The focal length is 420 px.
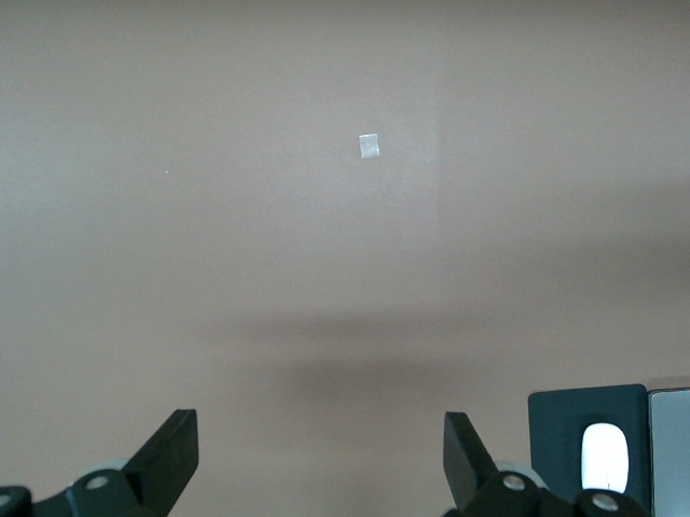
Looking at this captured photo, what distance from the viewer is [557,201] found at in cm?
55.5

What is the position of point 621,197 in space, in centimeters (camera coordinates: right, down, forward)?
(36.3, -8.7, 55.1)

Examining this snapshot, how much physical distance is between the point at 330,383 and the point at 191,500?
279mm

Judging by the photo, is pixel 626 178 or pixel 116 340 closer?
pixel 626 178

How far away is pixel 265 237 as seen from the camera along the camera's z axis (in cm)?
57.5

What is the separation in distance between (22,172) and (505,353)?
72.0 centimetres

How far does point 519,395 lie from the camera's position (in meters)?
0.58

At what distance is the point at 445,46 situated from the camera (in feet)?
1.77

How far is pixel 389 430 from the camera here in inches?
23.44

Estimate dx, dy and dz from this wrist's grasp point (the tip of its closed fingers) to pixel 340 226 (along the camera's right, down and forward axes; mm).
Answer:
(-1, -112, 405)

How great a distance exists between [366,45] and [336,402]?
487 mm

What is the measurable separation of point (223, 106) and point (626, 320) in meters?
0.62

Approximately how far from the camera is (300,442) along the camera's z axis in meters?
0.60

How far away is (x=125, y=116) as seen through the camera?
56.6cm

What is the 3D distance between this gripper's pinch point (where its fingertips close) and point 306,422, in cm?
46.9

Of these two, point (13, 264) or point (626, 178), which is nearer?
point (626, 178)

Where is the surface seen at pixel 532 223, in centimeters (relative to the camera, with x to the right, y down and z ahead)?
(24.7, -5.3, 55.9)

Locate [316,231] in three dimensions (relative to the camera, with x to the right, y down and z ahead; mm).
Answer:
(-44, -44, 572)

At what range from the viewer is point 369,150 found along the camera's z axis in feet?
1.83

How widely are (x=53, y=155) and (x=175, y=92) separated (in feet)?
0.64

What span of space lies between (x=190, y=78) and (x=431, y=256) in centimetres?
40.5

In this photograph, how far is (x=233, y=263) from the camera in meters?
0.58

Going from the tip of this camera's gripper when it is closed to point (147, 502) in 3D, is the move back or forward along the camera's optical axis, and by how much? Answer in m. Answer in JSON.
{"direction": "back", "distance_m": 0.048}

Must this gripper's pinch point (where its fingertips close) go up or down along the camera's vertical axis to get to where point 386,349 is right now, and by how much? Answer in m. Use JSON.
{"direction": "down", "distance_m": 0.058}

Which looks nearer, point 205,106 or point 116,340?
point 205,106
